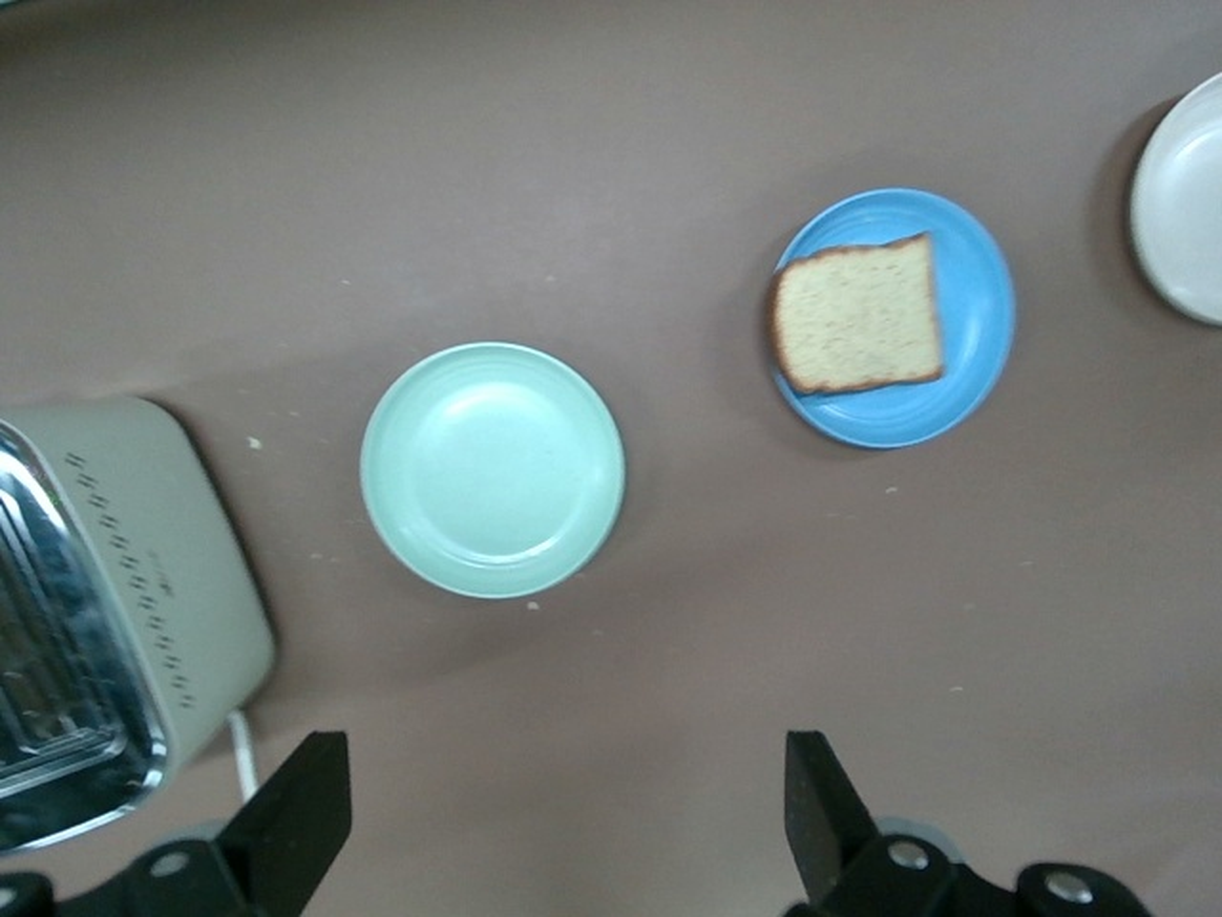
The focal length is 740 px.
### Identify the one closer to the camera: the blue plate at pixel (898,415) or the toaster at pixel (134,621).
I'd say the toaster.

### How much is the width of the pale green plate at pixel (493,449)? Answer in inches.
It's about 7.9 in across.

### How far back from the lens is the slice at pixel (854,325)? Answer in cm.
Looks like 55.9 cm.

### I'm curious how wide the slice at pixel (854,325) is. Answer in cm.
13.4 cm

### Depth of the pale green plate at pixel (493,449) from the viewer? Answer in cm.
The depth is 58.5 cm.

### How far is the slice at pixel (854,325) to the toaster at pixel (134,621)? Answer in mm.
Straight line: 518 mm.

